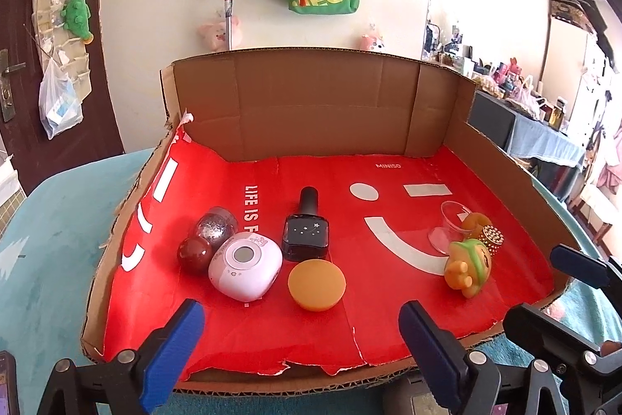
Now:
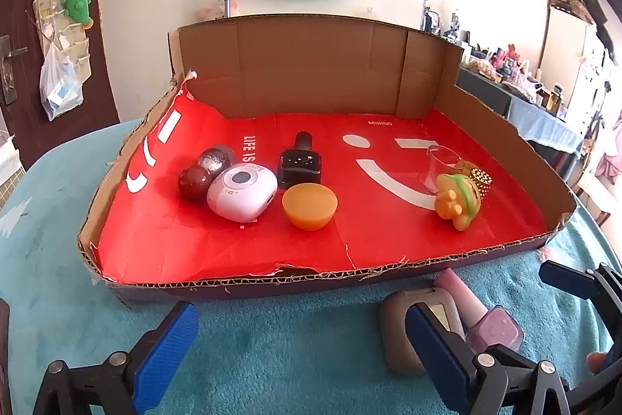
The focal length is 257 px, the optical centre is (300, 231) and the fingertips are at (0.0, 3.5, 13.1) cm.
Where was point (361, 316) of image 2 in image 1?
[365, 399]
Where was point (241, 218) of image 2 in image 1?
[246, 298]
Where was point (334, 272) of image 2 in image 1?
[342, 382]
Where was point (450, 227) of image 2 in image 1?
[458, 295]
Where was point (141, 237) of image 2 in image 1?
[143, 321]
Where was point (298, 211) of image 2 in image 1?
[305, 297]
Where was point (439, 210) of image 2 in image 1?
[449, 280]
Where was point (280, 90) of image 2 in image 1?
[282, 131]
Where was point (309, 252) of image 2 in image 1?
[316, 337]
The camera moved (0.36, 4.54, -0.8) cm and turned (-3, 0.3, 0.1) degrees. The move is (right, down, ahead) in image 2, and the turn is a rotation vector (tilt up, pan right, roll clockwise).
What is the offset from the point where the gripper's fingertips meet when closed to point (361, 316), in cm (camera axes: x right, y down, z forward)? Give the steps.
In image 1: (365, 399)
Lens distortion: too large to triangulate
Depth by eye ≈ 14.2 cm
Right of the camera ≈ 3.6 cm
Down from the camera ≈ 5.0 cm
From the fingertips = (right, down, depth) - fingertips = (3.6, 5.0, 14.2) - (0.0, 3.5, 13.1) = (3.6, 1.5, 1.1) cm
Is that point where the fingertips would close? maybe
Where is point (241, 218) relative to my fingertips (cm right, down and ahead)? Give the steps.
In image 1: (246, 298)
Lens distortion: small
With the camera's turn undone = (246, 298) rotated by (3, -0.3, -0.1) degrees = (245, 284)
Shift in y = 284 - 218 = 66 px
Pixels from centre = 284 - 231 = 53 px
Depth = (focal length * move down - pixels from centre * move ahead) / shift = (257 * 4.54 - 53 * (-0.8)) / 66 = (1166.78 - (-42.4)) / 66 = 1209.18 / 66 = 18.3 cm
Right of the camera = (x - centre x) * depth / focal length = (241 - 300) * 18.3 / 257 = -4.2 cm
Down from the camera = (y - centre y) * depth / focal length = (218 - 231) * 18.3 / 257 = -0.9 cm
From the fingertips = (right, down, depth) - fingertips = (-4.2, -0.9, 18.3) - (0.0, 3.5, 13.1) = (-4.2, -4.4, 5.2) cm
Is that point where the fingertips would close? no
